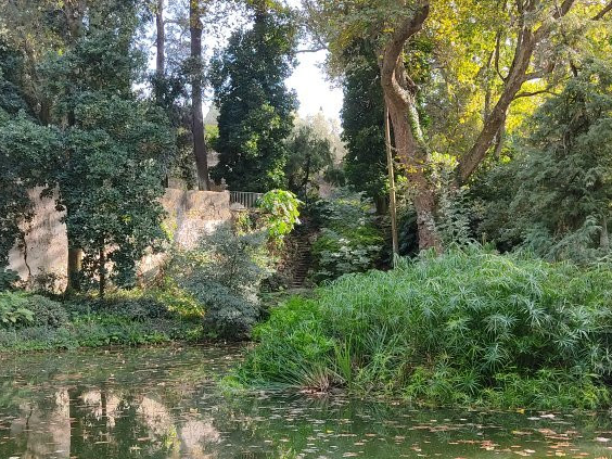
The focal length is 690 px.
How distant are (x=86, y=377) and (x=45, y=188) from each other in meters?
9.76

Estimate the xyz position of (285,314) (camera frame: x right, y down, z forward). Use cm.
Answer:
(-32, 133, 1085)

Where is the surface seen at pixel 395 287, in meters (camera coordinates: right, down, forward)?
(1.18, 0.78, 9.37)

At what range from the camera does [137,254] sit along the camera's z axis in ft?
59.9

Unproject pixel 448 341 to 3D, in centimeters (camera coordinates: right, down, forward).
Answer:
(171, 136, 851)

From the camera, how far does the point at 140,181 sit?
18.0m

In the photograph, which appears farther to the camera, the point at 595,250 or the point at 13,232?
the point at 13,232

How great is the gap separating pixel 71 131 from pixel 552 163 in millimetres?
11521

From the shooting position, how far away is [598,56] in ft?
45.7

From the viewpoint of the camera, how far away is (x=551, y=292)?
27.0 feet

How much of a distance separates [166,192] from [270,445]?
15.5m

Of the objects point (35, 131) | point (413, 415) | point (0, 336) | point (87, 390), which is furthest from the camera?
point (35, 131)

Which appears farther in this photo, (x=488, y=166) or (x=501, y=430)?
(x=488, y=166)

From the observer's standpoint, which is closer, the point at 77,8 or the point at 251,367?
the point at 251,367

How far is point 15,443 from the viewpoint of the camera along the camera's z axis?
6.37m

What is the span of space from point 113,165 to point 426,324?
11368mm

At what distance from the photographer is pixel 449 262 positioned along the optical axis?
33.2ft

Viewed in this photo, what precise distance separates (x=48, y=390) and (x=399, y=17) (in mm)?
8932

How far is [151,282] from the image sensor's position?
19372mm

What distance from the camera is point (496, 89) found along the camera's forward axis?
2064 centimetres

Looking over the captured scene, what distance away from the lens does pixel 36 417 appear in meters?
7.67

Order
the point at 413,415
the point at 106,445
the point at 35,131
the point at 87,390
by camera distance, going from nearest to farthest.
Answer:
the point at 106,445, the point at 413,415, the point at 87,390, the point at 35,131

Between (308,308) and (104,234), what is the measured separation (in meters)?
8.69
